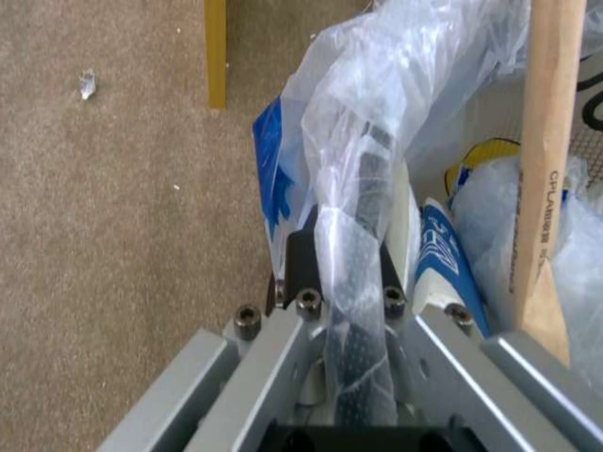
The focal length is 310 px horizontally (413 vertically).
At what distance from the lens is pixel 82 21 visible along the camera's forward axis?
1.468 ft

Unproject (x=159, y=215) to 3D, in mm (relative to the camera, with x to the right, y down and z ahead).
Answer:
(-180, -12, 389)

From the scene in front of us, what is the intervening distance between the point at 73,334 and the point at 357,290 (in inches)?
14.32

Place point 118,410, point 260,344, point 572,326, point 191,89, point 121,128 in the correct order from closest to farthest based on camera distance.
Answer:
point 260,344
point 572,326
point 118,410
point 121,128
point 191,89

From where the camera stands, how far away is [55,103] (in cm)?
40.4

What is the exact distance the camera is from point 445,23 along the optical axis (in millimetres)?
119

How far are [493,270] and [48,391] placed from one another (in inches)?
16.01

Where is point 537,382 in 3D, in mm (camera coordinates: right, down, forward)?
(56, 27, 71)

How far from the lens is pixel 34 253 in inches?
13.65

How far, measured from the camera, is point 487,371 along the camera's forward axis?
0.070 m

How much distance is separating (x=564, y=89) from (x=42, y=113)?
523 millimetres

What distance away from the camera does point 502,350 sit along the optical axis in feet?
0.260

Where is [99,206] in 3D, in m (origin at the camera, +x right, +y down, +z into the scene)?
(-0.250, -0.020, 0.376)

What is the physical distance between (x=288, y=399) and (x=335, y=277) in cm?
3.2

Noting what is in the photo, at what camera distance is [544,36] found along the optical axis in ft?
0.272

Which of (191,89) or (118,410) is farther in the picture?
(191,89)

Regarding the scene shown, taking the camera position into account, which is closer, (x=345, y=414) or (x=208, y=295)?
(x=345, y=414)

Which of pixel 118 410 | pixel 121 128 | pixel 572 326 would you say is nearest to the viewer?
pixel 572 326

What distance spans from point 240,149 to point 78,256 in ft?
0.733

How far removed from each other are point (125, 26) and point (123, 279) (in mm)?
299

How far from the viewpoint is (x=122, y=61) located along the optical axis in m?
0.442

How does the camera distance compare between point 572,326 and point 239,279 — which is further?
point 239,279

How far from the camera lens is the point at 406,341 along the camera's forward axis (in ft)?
0.300
